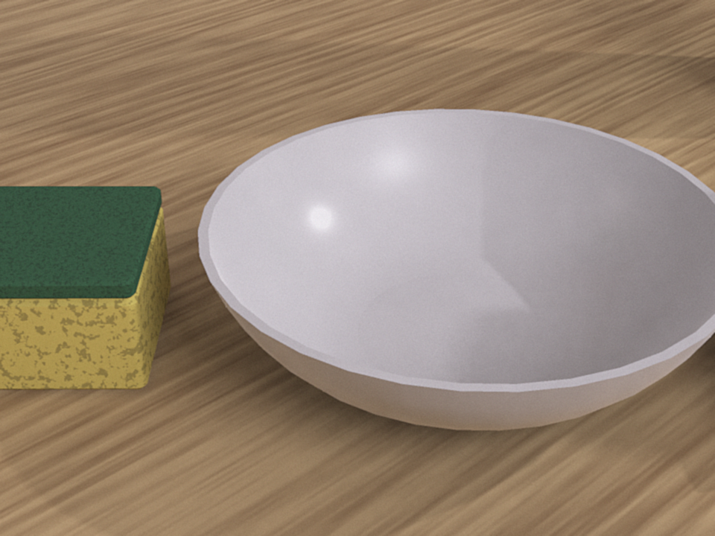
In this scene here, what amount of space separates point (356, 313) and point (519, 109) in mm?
183

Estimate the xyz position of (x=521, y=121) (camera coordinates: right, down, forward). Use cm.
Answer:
(5.8, -5.2, 39.8)

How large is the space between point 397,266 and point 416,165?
4.0 cm

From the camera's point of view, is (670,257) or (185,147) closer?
(670,257)

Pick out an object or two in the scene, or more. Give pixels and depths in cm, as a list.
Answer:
- bowl (466, 265): 39.0 cm

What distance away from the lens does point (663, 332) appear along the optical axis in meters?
0.334

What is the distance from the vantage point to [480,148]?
40.3 cm

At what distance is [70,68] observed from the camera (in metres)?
0.548

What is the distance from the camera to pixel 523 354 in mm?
347

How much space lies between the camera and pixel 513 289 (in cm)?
37.8

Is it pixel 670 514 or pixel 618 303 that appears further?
pixel 618 303

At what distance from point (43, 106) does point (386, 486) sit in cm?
28.8

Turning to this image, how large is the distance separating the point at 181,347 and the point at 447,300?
3.48 inches

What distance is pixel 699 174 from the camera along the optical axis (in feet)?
1.496

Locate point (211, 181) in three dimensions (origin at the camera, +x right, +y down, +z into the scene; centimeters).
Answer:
(-5.8, -3.5, 45.1)

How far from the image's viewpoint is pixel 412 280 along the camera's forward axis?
0.383 m

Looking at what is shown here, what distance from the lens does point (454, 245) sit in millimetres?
396

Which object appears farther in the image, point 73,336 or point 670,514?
point 73,336
